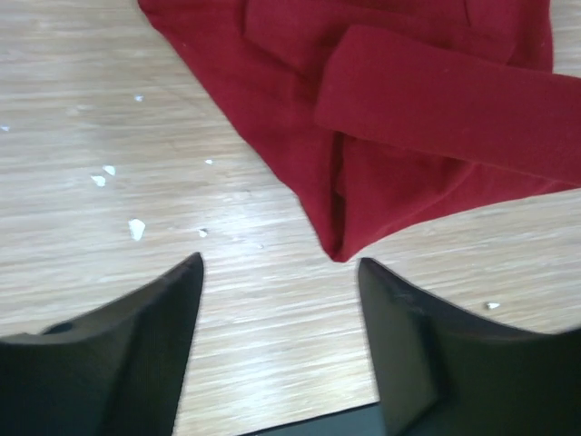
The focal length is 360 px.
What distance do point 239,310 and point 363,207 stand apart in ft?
0.439

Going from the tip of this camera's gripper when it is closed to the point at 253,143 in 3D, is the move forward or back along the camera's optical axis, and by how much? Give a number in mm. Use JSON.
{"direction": "forward", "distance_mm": 100}

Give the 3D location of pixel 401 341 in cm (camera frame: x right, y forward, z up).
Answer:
(2.9, 9.3, -3.2)

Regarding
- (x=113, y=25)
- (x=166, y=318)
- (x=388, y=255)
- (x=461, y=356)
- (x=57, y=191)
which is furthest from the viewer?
(x=388, y=255)

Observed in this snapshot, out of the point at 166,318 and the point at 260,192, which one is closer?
the point at 166,318

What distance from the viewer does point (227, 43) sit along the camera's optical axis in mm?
223

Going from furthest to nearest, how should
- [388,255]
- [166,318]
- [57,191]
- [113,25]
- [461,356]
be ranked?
[388,255], [57,191], [113,25], [166,318], [461,356]

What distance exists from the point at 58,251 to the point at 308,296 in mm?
193

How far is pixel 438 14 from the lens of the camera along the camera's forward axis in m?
0.244

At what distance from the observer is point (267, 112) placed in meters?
0.245

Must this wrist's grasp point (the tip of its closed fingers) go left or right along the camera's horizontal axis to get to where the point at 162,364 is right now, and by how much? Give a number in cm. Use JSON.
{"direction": "left", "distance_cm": 3.2}

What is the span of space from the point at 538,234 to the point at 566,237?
0.037 meters

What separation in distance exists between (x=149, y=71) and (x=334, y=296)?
0.225 meters

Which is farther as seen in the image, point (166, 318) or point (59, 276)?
point (59, 276)

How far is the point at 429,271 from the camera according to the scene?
33.0 cm

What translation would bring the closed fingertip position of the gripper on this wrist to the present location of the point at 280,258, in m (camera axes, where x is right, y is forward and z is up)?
(-0.006, 0.140, -0.013)

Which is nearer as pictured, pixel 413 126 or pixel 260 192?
pixel 413 126

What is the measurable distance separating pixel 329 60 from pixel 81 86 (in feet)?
0.509

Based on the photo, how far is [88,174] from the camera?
23.6 centimetres

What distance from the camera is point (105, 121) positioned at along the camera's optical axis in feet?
0.748

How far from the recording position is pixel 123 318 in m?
0.081

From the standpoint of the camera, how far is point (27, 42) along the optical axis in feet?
0.674

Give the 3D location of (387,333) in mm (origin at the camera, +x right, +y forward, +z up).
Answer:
(28, 106, -34)

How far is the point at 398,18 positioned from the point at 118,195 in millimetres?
224

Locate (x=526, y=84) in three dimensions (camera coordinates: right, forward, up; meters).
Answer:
(0.134, 0.201, 0.077)

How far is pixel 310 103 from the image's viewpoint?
24.8 cm

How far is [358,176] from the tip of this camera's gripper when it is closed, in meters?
0.125
